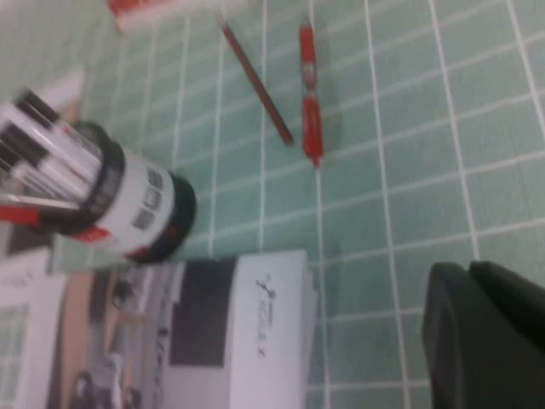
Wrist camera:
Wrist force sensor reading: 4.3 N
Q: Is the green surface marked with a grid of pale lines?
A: Yes, pale lines form a grid across the green surface.
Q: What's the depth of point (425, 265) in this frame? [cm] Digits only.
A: 29.0
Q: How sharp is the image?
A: The image is rather blurry, especially towards the left side.
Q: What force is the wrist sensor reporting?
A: The wrist sensor is reporting a force of 4.3 N.
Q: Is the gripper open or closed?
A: I can't tell for sure, because only a dark, blurry shape that may be part of the gripper shows at the lower right edge.
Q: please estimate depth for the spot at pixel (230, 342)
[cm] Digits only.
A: 33.5
